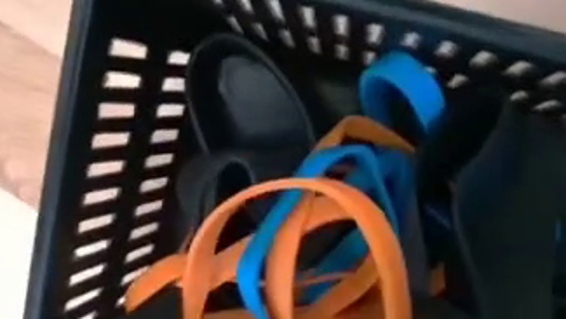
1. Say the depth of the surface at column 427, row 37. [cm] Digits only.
10.9
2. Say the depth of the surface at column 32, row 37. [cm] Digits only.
17.0
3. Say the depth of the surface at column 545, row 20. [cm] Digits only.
14.8
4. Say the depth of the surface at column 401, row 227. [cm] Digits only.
12.8
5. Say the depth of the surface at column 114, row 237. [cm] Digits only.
14.1
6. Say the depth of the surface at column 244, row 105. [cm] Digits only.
16.0
